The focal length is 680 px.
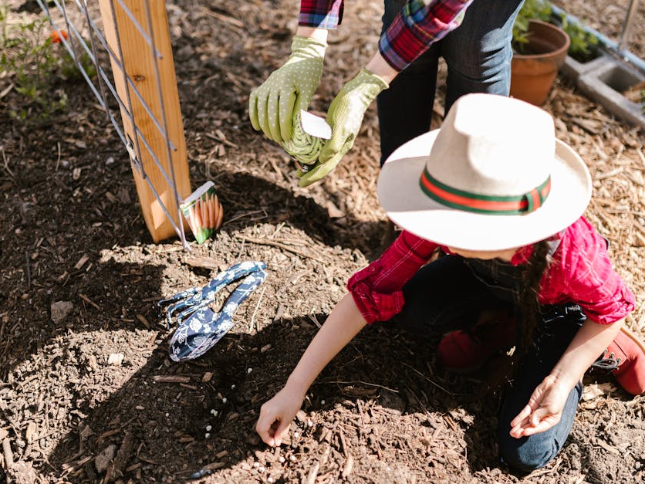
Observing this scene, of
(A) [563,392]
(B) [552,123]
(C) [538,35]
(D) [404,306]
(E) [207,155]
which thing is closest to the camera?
(B) [552,123]

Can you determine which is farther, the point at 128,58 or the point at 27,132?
the point at 27,132

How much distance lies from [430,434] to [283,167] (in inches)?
46.9

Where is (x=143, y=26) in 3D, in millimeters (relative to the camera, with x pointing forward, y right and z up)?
(1762, -457, 552)

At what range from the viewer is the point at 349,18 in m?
3.52

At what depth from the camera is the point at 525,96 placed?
302 centimetres

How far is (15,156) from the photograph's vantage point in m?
2.58

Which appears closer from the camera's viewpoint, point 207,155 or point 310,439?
point 310,439

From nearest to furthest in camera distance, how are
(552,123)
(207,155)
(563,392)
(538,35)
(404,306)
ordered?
(552,123)
(563,392)
(404,306)
(207,155)
(538,35)

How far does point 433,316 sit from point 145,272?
2.98 ft

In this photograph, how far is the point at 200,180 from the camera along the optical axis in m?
2.49

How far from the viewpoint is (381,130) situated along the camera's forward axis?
2.28 meters

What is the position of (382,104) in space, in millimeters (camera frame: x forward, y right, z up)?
(2194, 193, 444)

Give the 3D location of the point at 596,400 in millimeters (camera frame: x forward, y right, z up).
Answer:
(2010, 820, -473)

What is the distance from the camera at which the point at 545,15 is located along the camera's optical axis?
10.6 feet

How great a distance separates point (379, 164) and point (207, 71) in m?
0.90

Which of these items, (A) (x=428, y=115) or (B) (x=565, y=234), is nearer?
(B) (x=565, y=234)

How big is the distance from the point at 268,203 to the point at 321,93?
2.72ft

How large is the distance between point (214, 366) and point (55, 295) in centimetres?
56

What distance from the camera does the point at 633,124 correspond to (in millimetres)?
3006

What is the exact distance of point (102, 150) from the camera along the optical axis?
2576 millimetres

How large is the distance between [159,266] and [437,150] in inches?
44.6

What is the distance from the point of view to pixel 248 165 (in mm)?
2581
